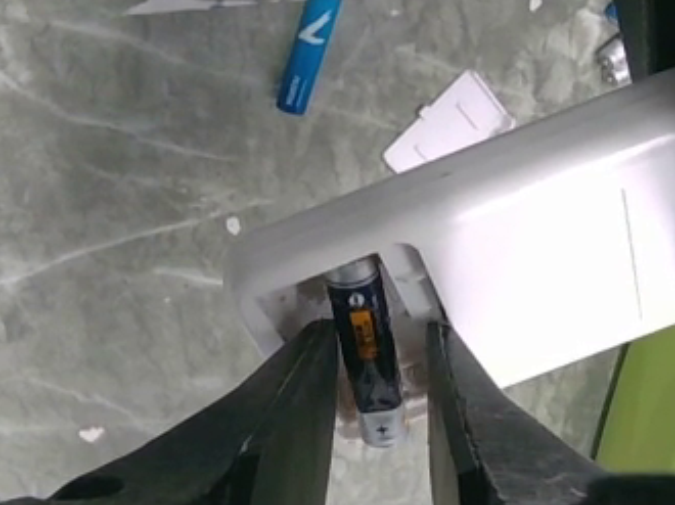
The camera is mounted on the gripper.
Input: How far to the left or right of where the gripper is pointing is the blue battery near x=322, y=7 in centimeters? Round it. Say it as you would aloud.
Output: left two centimetres
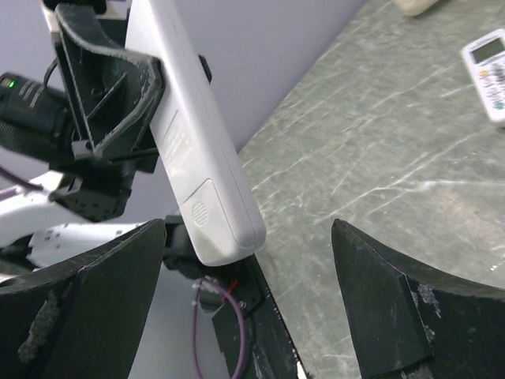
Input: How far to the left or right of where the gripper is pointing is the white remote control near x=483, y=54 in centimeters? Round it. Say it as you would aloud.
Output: right twenty-seven centimetres
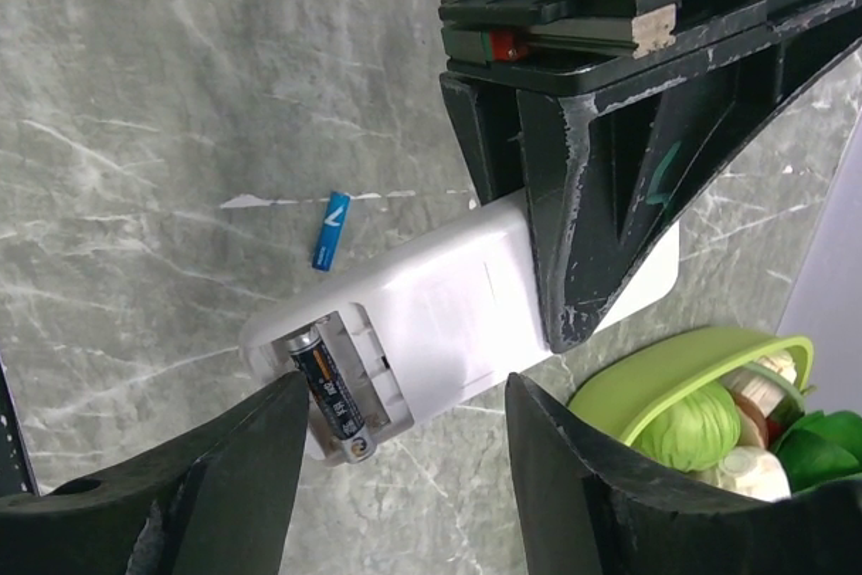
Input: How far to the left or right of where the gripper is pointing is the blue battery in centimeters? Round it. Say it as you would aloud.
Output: left four centimetres
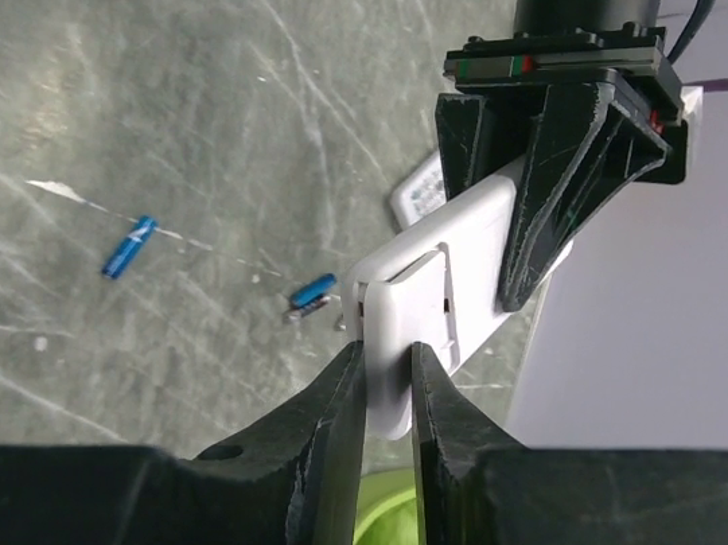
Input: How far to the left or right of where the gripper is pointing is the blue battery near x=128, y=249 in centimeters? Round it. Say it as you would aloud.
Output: left sixteen centimetres
